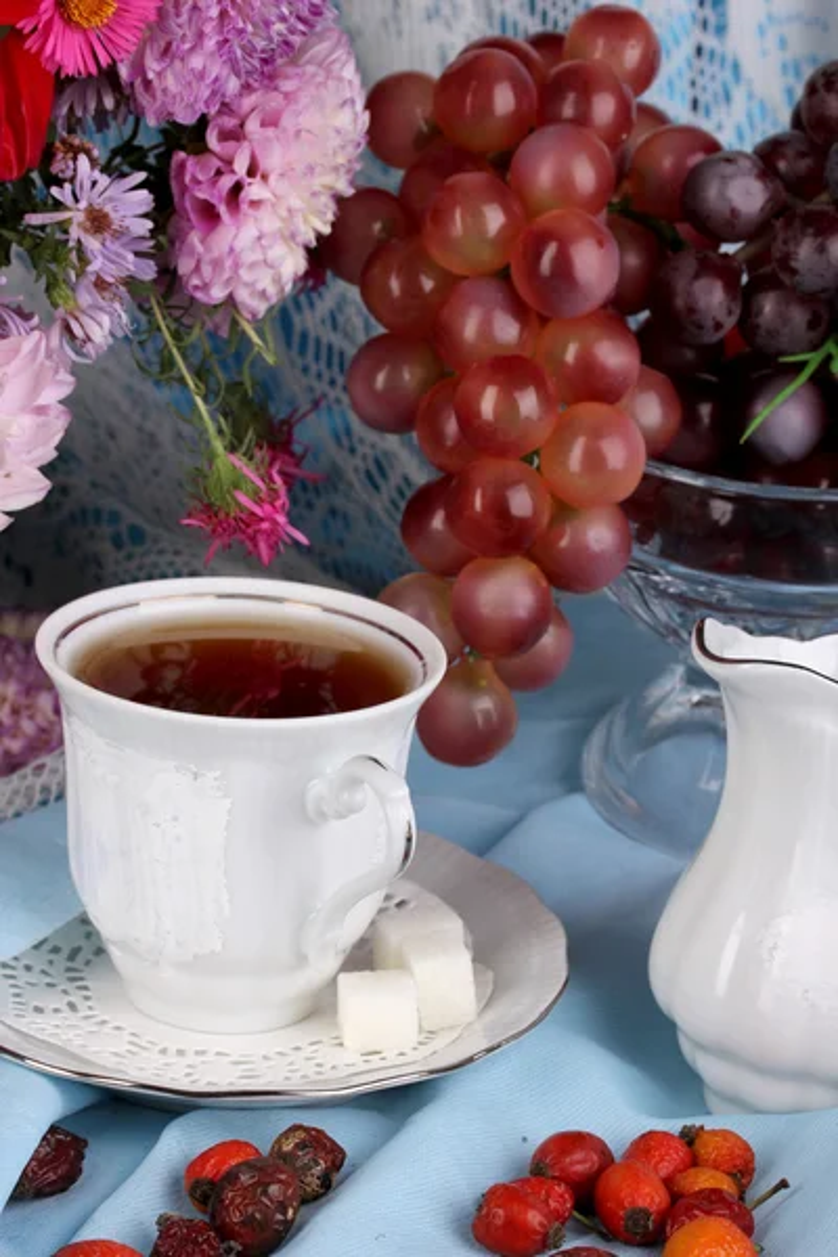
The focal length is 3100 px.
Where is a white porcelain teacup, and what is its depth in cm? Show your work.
Pixel: (235, 809)
Edges: (227, 1031), (239, 579)
Size in the image = sqrt((239 - 227)^2 + (1031 - 579)^2) = 452 px
Physical size ≈ 9.3 cm
Depth = focal length * physical size / size in the image = 3100 * 9.3 / 452 = 63.8 cm
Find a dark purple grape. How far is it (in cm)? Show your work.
Pixel: (732, 195)
Edges: (681, 200), (784, 191)
Size in the image = sqrt((784 - 681)^2 + (200 - 191)^2) = 103 px
Physical size ≈ 2.3 cm
Depth = focal length * physical size / size in the image = 3100 * 2.3 / 103 = 69.2 cm
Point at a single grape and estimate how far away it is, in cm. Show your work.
Pixel: (566, 265)
Edges: (524, 300), (606, 227)
Size in the image = sqrt((606 - 524)^2 + (300 - 227)^2) = 110 px
Physical size ≈ 2.4 cm
Depth = focal length * physical size / size in the image = 3100 * 2.4 / 110 = 67.6 cm
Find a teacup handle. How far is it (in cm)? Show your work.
Pixel: (342, 807)
Edges: (315, 962), (378, 761)
Size in the image = sqrt((378 - 315)^2 + (962 - 761)^2) = 211 px
Physical size ≈ 4.3 cm
Depth = focal length * physical size / size in the image = 3100 * 4.3 / 211 = 63.2 cm
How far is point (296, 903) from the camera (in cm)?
63.9
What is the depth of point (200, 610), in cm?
67.5
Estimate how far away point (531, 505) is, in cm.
68.2
